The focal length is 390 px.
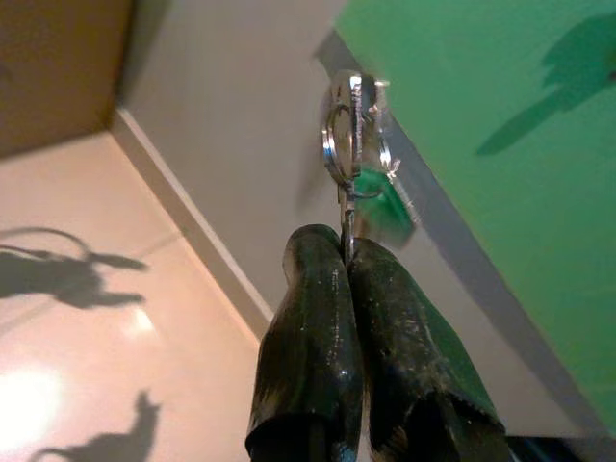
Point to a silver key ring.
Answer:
[349,143]

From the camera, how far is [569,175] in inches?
14.47

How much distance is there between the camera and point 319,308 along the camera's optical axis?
64 mm

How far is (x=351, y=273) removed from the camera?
0.260 feet

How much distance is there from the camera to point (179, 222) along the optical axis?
35.59 inches

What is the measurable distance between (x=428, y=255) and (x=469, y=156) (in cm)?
14.8

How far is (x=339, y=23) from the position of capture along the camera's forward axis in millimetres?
459

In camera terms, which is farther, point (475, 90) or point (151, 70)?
point (151, 70)

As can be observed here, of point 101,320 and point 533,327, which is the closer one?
point 533,327

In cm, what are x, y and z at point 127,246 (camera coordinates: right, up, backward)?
(-39.1, -4.7, -82.9)

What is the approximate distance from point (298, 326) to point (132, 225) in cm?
87.6

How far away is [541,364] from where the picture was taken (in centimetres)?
48.1

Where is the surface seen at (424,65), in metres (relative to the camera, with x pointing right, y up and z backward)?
(0.124, 0.170, -0.412)

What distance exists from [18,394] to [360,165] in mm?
811

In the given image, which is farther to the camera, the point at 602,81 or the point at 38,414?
the point at 38,414

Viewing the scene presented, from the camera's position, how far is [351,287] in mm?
77

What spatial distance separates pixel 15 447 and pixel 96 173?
525 mm

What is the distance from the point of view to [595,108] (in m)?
0.334
